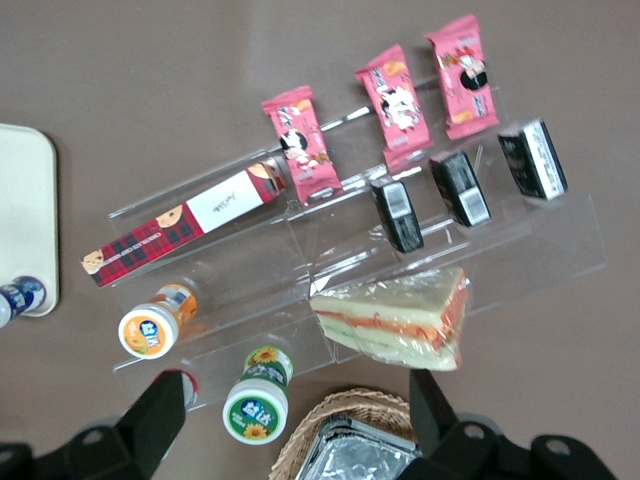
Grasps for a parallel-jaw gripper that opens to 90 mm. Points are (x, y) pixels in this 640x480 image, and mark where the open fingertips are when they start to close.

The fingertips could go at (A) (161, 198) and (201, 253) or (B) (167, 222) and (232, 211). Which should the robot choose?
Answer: A

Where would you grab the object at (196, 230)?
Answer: [[173, 200], [200, 246]]

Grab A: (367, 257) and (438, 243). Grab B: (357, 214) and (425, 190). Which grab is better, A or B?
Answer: B

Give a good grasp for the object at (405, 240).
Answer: [[372, 221], [419, 204]]

